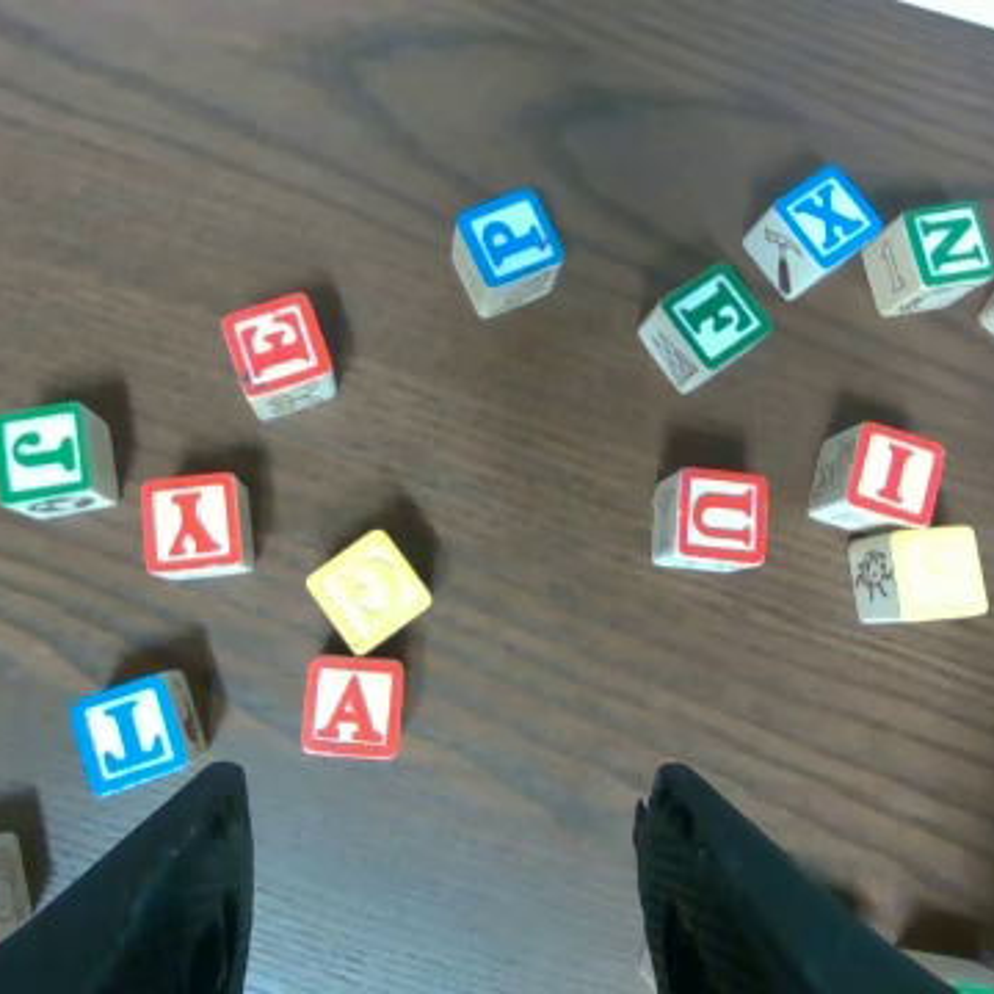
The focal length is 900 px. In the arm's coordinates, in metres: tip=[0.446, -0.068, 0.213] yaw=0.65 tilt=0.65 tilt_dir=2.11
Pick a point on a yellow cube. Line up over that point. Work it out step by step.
Yellow cube: at (368, 592)
Where the gripper would land: (387, 716)
Error right in the image ≈ -0.007 m
Error up in the image ≈ 0.039 m
Image right, in the arm's axes = (cos(yaw), sin(yaw)) = (cos(0.65), sin(0.65)) = (0.796, 0.605)
Image up, in the arm's axes = (-sin(yaw), cos(yaw)) = (-0.605, 0.796)
Move = error right · image right + error up · image up = -0.007 · (0.796, 0.605) + 0.039 · (-0.605, 0.796) = (-0.029, 0.027) m
New position = tip + move = (0.446, -0.068) + (-0.029, 0.027) = (0.417, -0.041) m
Distance to move = √((-0.029)² + 0.027²) = 0.040 m
Lined up before the move (within 0.02 m)? 0.040 ≥ 0.02, so no
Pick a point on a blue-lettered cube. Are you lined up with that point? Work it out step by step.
Blue-lettered cube: at (815, 225)
Where the gripper would land: (387, 716)
Error right in the image ≈ 0.147 m
Error up in the image ≈ 0.168 m
Image right, in the arm's axes = (cos(yaw), sin(yaw)) = (cos(0.65), sin(0.65)) = (0.796, 0.605)
Image up, in the arm's axes = (-sin(yaw), cos(yaw)) = (-0.605, 0.796)
Move = error right · image right + error up · image up = 0.147 · (0.796, 0.605) + 0.168 · (-0.605, 0.796) = (0.015, 0.223) m
New position = tip + move = (0.446, -0.068) + (0.015, 0.223) = (0.461, 0.155) m
Distance to move = √(0.015² + 0.223²) = 0.224 m
Lined up (within 0.02 m)? 0.224 ≥ 0.02, so no
